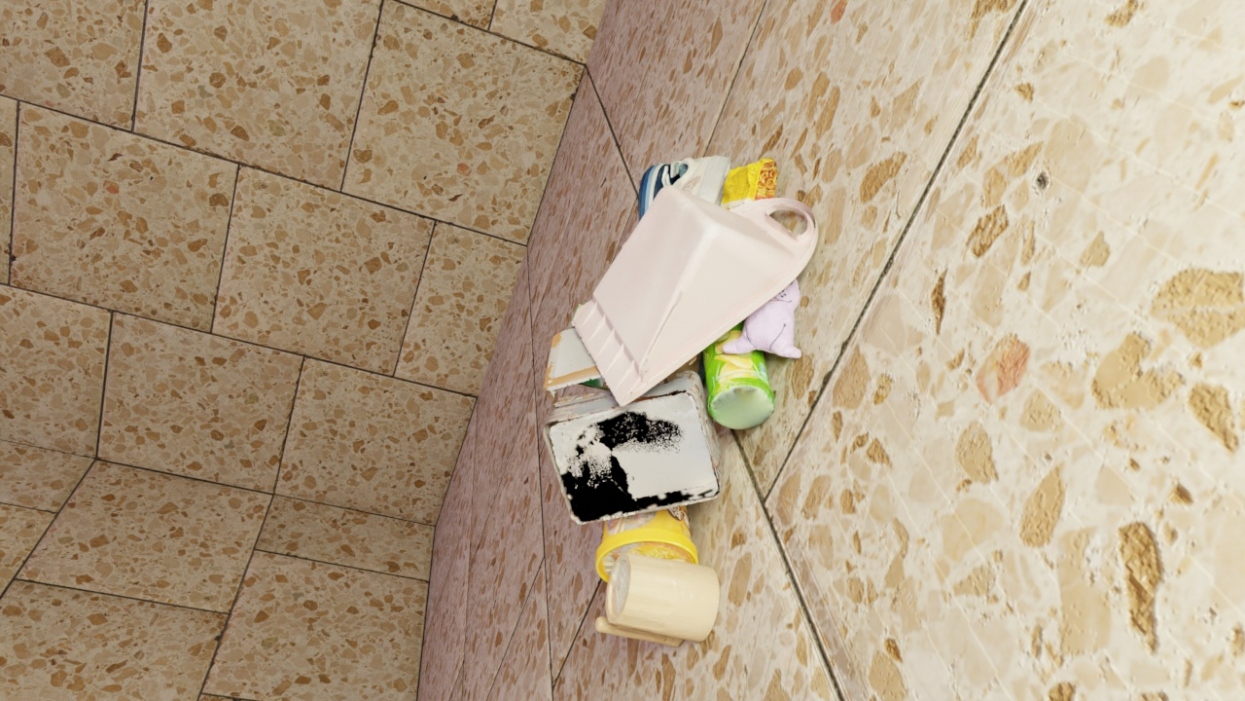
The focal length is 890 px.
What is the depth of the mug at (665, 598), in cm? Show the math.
Opposite edges: (605, 590), (718, 611)
True size ~ 12.8 cm
Size in the image = sqrt((718 - 605)**2 + (611 - 590)**2) = 115 px
Depth = focal length * true size / size in the image = 890 * 12.8 / 115 = 99.1 cm
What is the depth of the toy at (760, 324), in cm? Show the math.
Opposite edges: (721, 349), (799, 349)
True size ~ 8.4 cm
Size in the image = 799 - 721 = 78 px
Depth = focal length * true size / size in the image = 890 * 8.4 / 78 = 95.8 cm
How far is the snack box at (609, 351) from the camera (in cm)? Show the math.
Opposite edges: (580, 305), (641, 394)
True size ~ 15.2 cm
Size in the image = sqrt((641 - 580)**2 + (394 - 305)**2) = 108 px
Depth = focal length * true size / size in the image = 890 * 15.2 / 108 = 125.3 cm
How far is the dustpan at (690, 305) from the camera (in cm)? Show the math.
Opposite edges: (596, 366), (808, 206)
True size ~ 29.5 cm
Size in the image = sqrt((808 - 596)**2 + (366 - 206)**2) = 266 px
Depth = focal length * true size / size in the image = 890 * 29.5 / 266 = 98.7 cm
